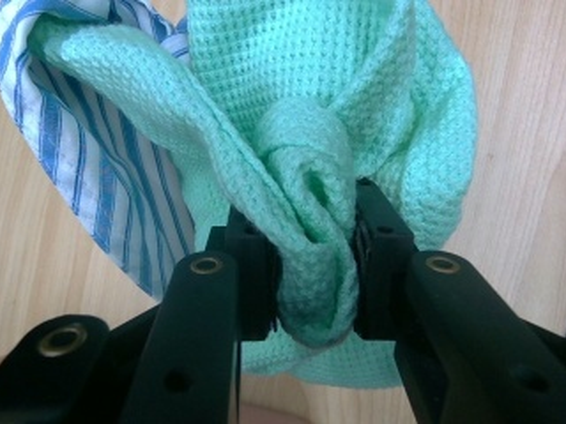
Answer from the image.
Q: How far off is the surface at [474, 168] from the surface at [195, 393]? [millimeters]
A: It comes to 218 mm.
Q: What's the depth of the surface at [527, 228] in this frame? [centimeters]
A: Estimated at 21.5 cm.
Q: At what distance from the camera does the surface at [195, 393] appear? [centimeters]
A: Roughly 4.9 cm from the viewpoint.
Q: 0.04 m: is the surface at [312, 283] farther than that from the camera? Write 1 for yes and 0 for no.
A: 1
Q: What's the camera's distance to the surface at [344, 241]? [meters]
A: Roughly 0.089 m from the viewpoint.
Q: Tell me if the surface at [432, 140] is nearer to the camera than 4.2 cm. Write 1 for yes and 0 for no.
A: 0
